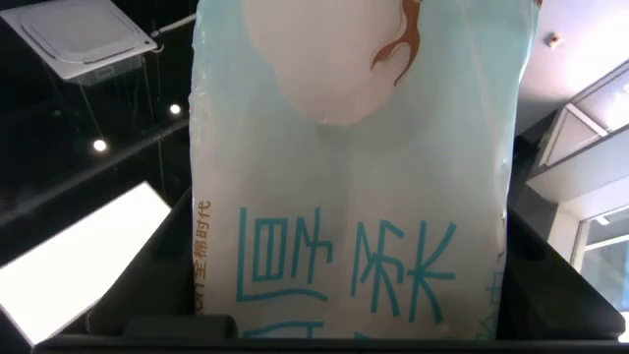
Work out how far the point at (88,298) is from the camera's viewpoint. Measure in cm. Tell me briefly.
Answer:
It's about 194 cm away.
